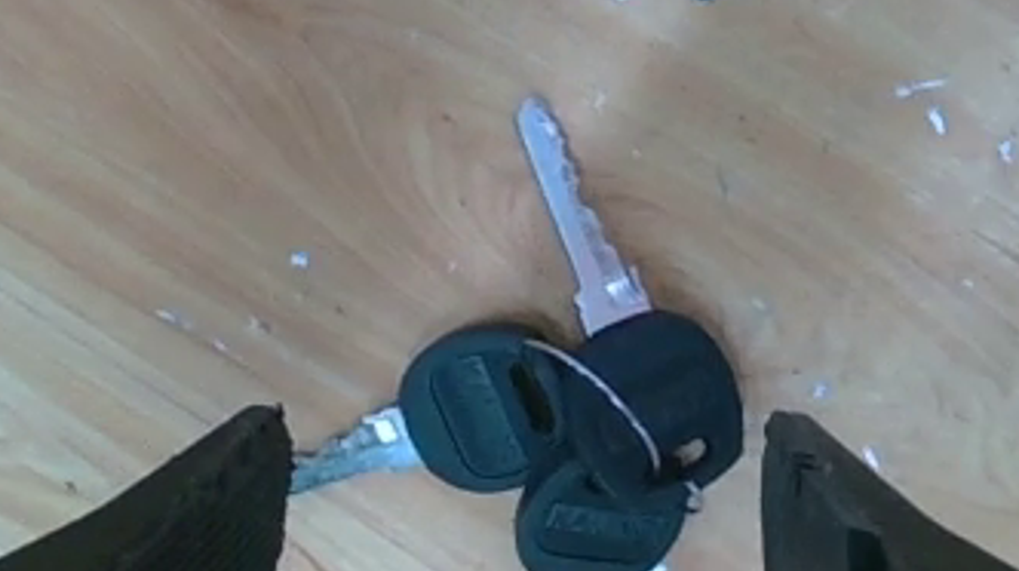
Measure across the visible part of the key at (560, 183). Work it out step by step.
Physical size ≈ 3.6 cm
Opposite edges: (527, 103), (619, 321)
Size in pixels = √((619 − 527)² + (321 − 103)²) = 237 px
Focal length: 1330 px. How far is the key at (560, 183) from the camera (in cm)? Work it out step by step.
Distance = focal length × physical size ÷ size in pixels = 1330 × 3.6 ÷ 237 = 20.2 cm
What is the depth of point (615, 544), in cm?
21.0
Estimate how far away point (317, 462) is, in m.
0.222
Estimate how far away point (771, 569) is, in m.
0.141
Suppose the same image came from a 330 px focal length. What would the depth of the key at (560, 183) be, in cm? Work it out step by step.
Distance = focal length × physical size ÷ size in pixels = 330 × 3.6 ÷ 237 = 5.0 cm
